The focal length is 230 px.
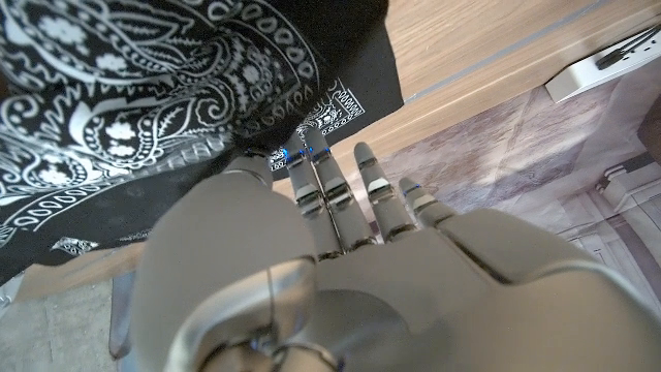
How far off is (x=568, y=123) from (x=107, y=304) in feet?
4.331

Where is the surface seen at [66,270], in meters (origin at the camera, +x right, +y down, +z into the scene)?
(-0.519, 0.144, 0.460)

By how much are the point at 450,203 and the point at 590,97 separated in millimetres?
332

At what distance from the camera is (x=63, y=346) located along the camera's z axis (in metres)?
0.631

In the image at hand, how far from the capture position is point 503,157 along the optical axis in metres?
0.486

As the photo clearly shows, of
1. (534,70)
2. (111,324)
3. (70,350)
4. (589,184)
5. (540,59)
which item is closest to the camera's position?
(540,59)

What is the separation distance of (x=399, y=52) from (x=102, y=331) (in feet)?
3.444

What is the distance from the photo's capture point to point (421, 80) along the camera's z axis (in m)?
0.270

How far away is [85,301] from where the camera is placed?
2.302 feet

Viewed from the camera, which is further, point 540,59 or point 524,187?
point 524,187

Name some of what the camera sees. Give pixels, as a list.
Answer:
- bandana [134, 114]

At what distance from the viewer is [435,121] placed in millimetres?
447

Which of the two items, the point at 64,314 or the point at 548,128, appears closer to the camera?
the point at 548,128

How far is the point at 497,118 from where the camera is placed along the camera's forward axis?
506 mm

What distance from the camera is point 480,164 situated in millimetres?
497

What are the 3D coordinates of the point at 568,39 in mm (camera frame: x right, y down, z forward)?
(339, -195, 320)

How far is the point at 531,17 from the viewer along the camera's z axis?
230mm

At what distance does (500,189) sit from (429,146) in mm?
164
